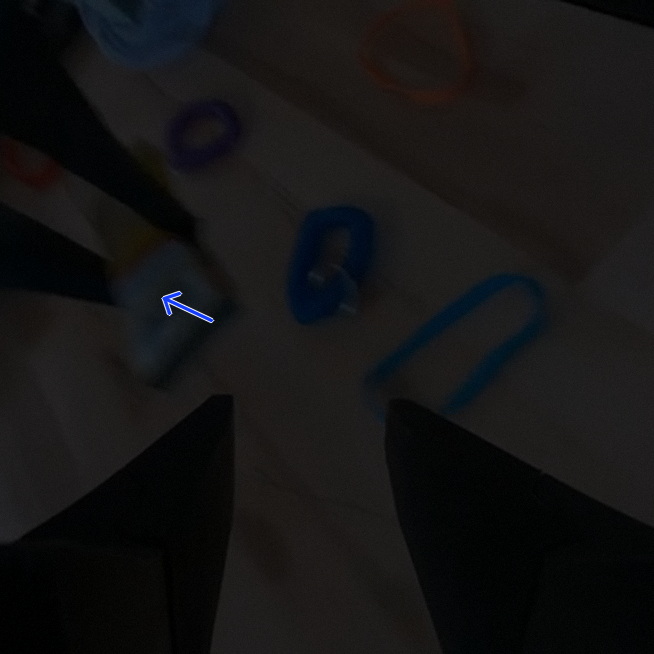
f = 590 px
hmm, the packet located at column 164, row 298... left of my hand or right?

left

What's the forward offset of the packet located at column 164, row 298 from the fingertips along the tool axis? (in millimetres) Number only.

67

